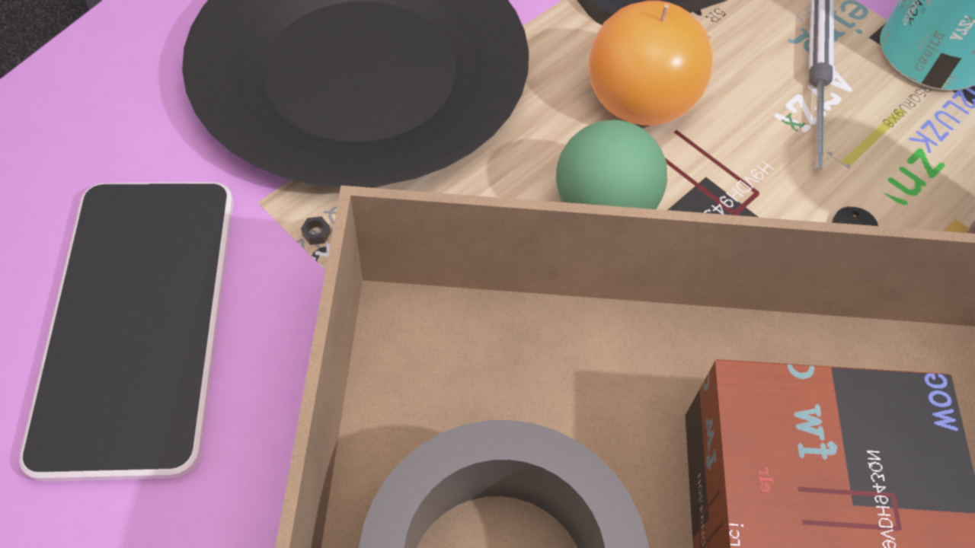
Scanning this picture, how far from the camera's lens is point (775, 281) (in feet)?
1.39

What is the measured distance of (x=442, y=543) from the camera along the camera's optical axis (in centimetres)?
38.0

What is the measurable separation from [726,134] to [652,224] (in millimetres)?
150

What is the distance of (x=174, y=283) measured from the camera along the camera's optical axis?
434 mm

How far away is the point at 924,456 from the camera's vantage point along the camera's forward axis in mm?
345

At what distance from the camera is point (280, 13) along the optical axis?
53.4 cm

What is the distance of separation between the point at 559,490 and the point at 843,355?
0.563ft

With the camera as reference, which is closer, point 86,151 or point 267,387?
point 267,387

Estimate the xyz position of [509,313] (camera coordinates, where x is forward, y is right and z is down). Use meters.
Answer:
(0.439, 0.011, 0.019)

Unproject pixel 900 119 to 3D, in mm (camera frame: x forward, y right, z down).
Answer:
(523, 243, -91)

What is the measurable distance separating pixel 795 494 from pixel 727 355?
4.17 inches

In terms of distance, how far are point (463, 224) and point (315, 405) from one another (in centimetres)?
10.9

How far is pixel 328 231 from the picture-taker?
1.504 ft

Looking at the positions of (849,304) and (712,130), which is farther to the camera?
(712,130)

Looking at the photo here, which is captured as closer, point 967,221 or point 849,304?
point 849,304

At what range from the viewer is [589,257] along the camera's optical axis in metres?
0.41

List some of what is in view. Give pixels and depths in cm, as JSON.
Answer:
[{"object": "plate", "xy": [354, 84], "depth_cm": 51.2}, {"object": "screwdriver", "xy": [821, 62], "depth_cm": 52.5}]

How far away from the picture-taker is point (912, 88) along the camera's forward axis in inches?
21.11
